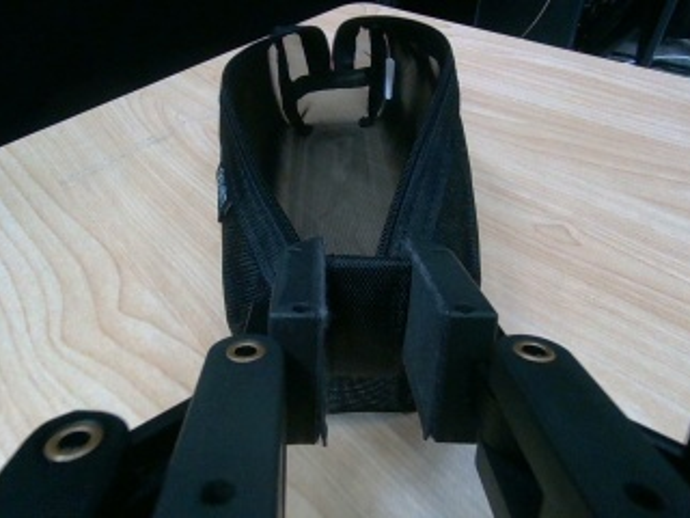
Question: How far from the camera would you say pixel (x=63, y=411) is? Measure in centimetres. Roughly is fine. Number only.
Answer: 16

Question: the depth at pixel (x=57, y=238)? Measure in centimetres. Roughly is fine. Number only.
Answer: 23

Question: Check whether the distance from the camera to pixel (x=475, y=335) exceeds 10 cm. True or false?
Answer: false

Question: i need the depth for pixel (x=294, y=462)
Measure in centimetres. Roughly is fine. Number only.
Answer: 15

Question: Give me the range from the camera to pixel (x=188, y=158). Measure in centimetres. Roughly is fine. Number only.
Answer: 28

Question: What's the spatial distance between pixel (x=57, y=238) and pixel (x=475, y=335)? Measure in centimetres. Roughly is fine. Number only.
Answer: 23

